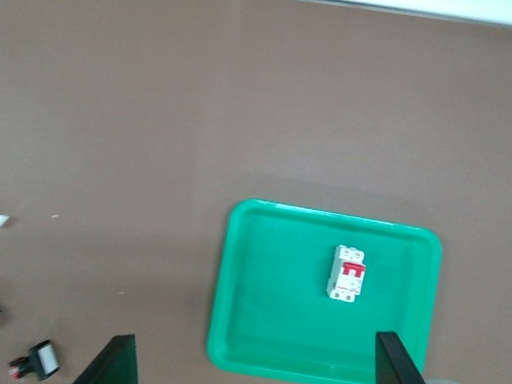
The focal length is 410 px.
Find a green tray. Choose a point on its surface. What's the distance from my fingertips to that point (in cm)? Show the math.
Where the fingertips would meet: at (255, 340), depth ~ 16.4 cm
Green tray: at (278, 327), depth ~ 64.0 cm
Ahead = object depth - fingertip depth = 64.0 - 16.4 = 47.6 cm
Right of the fingertips ~ 0.4 cm
Down from the fingertips ~ 15.4 cm
Distance = sqrt(ahead**2 + right**2 + down**2) = sqrt(47.6**2 + 0.4**2 + 15.4**2) = 50.0 cm
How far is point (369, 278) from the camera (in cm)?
64.8
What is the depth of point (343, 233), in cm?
64.9
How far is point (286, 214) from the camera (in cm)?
63.5
